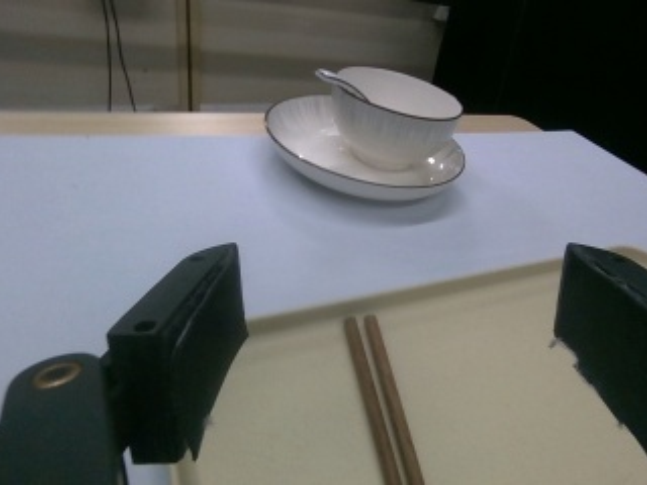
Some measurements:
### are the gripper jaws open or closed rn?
The gripper jaws are open.

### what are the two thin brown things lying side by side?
They're a pair of brown chopsticks.

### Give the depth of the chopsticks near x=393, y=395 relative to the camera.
21.1 centimeters or so.

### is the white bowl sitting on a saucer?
Yes, the bowl is sitting on a white saucer with a dark rim.

